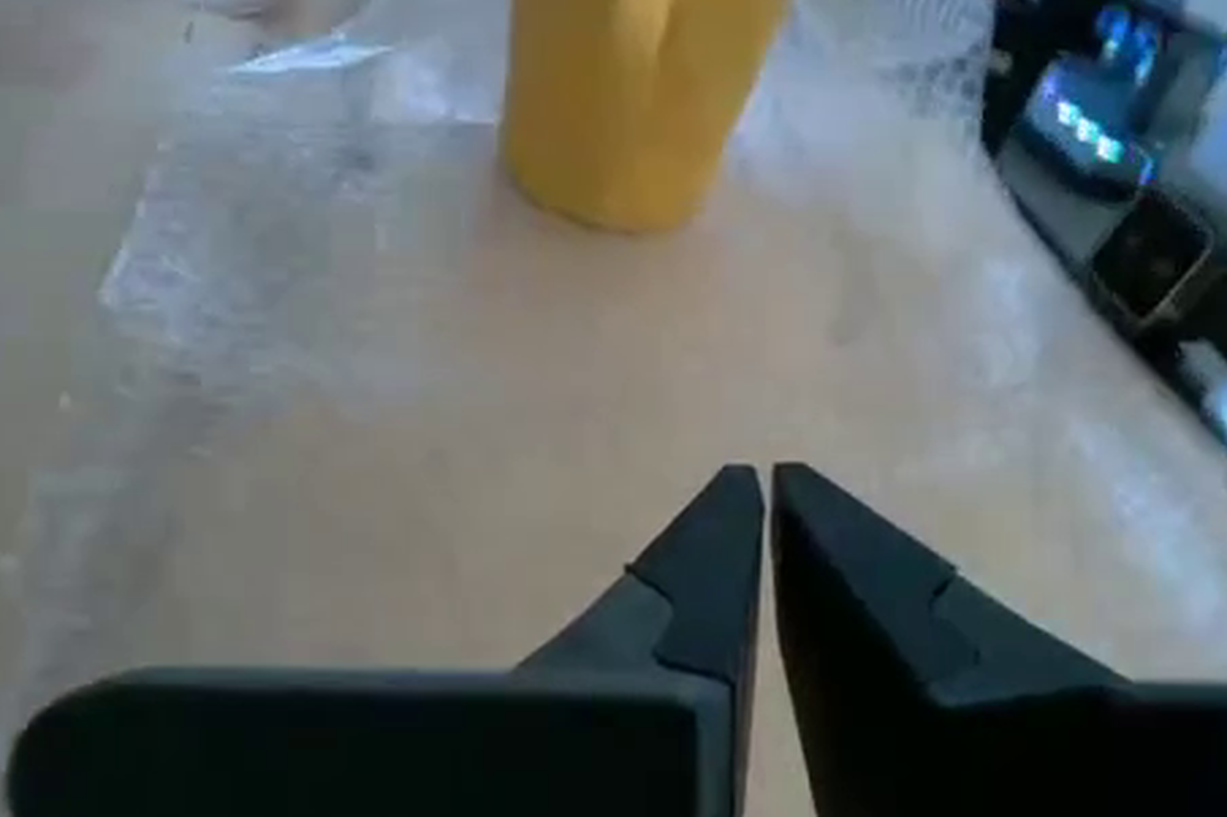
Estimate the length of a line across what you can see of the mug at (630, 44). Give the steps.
Physical span ≈ 7.8 cm
Edges: (512, 32), (763, 59)
Apparent span = √((763 − 512)² + (59 − 32)²) = 252 px
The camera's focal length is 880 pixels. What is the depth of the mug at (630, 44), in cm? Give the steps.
Distance = focal length × physical span ÷ apparent span = 880 × 7.8 ÷ 252 = 27.2 cm
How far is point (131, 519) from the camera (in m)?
0.161
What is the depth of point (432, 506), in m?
0.184
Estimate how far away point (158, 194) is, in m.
0.239
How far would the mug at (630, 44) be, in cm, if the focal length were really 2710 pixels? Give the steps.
Distance = focal length × physical span ÷ apparent span = 2710 × 7.8 ÷ 252 = 83.9 cm
